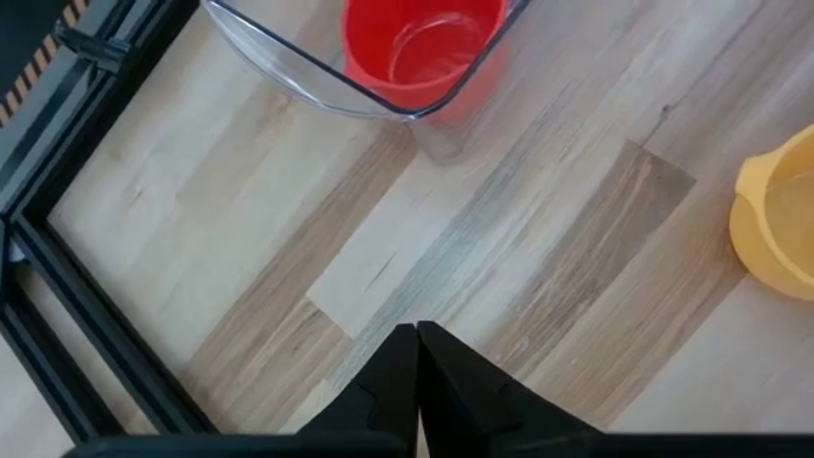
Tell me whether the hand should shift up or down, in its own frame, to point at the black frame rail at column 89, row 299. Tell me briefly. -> It's down in the gripper's frame.
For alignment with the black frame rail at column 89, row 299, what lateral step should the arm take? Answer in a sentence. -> With respect to the gripper tips, the lateral displacement of the black frame rail at column 89, row 299 is 213 mm to the left.
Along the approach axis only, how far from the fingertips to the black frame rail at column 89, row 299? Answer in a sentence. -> In the pointing direction, the distance still to close between the jaws and the black frame rail at column 89, row 299 is 204 mm.
